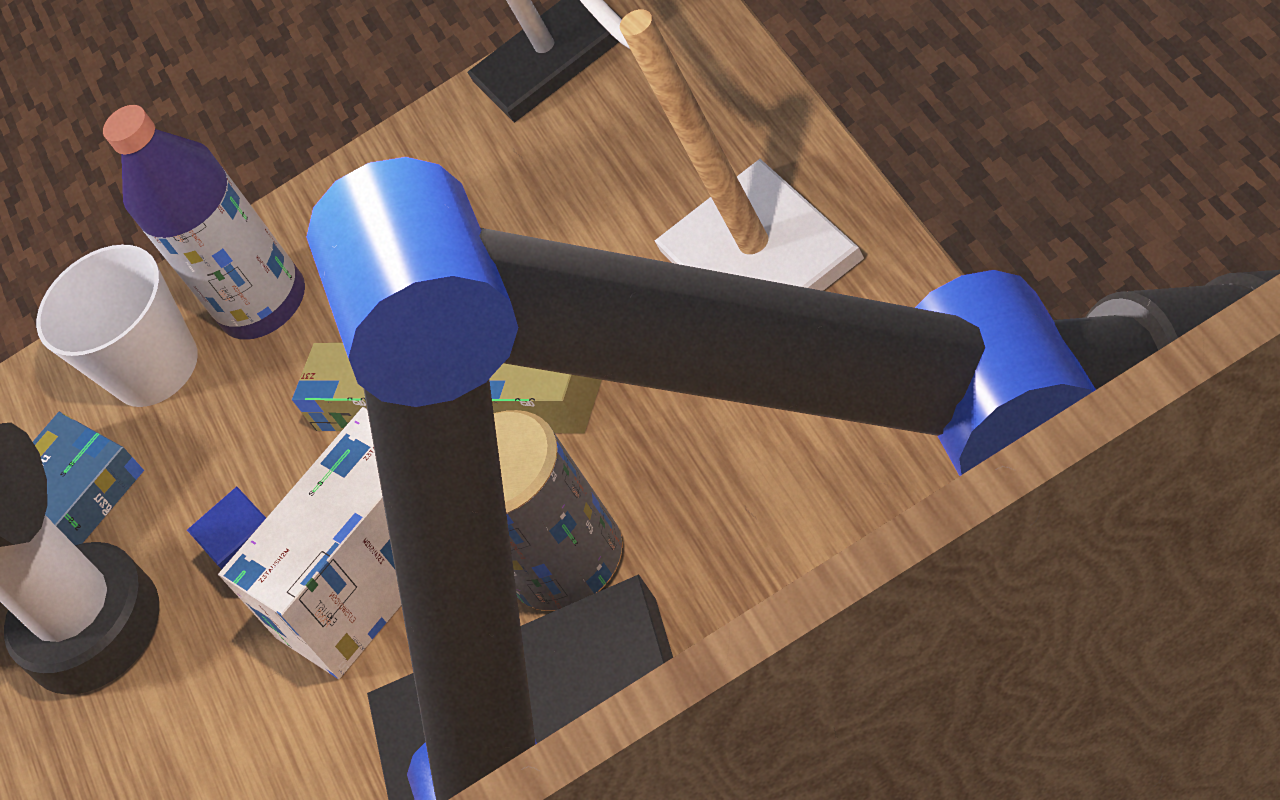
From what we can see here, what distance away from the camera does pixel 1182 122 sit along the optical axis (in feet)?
8.443

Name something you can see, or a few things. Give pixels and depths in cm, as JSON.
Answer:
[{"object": "cup", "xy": [107, 311], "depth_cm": 185.0}, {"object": "bottle", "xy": [204, 227], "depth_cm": 175.2}]

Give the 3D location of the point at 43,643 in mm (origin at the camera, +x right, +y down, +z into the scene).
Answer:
(-373, 152, 1692)

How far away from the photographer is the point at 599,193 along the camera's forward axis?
5.885 ft

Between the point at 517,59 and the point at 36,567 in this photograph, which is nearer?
the point at 36,567

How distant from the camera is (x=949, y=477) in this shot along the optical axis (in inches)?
61.15

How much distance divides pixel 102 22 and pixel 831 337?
7.740ft

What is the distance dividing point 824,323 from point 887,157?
5.287 feet

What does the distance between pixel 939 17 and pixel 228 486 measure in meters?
1.248

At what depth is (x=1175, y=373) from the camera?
0.857 m

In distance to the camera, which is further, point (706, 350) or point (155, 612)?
point (155, 612)

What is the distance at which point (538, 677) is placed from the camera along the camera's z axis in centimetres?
154.1

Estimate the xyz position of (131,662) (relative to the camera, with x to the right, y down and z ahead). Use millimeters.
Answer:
(-319, 164, 1695)

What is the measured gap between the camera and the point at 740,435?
1.628 metres

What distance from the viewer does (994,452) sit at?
112.5cm

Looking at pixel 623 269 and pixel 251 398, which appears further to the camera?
pixel 251 398

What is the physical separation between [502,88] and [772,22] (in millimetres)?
1039

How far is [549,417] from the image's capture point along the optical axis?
5.476 feet
